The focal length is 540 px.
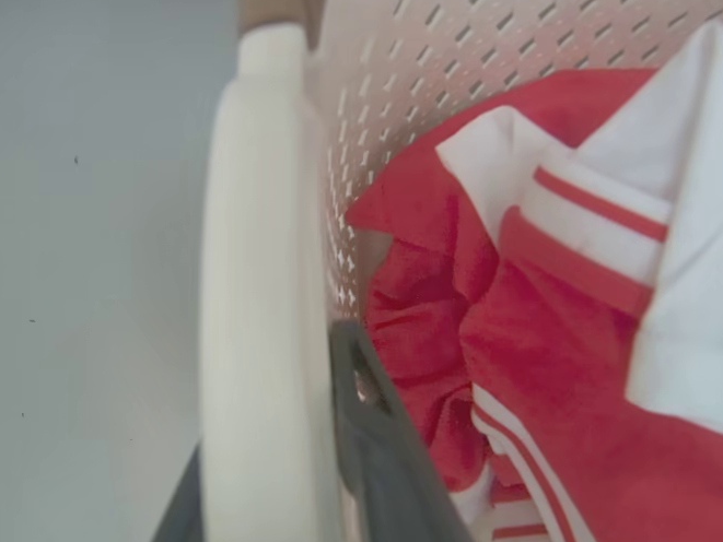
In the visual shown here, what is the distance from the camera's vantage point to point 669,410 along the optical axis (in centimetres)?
12.4

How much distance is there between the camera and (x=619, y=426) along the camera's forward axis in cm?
13.6

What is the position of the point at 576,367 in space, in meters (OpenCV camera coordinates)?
(0.055, 0.025, 0.143)

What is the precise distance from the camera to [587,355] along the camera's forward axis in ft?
0.461

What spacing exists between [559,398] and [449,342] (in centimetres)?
3.9

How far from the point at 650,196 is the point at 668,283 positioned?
1.9 cm

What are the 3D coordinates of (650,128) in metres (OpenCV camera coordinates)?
(0.064, -0.032, 0.121)

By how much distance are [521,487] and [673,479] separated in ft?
0.225

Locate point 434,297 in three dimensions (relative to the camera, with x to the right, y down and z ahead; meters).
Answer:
(0.024, 0.009, 0.180)

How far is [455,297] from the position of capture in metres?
0.176

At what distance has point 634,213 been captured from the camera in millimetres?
122

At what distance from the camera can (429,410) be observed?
0.175 meters

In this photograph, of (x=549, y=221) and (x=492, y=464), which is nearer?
(x=549, y=221)

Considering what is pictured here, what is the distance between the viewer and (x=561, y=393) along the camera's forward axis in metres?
0.146

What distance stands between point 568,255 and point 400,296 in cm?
6.5

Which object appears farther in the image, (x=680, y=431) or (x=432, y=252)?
(x=432, y=252)

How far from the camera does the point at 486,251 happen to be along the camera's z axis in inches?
6.38

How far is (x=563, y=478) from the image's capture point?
148 millimetres

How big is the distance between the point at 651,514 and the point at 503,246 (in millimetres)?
73

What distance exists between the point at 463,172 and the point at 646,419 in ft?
0.264
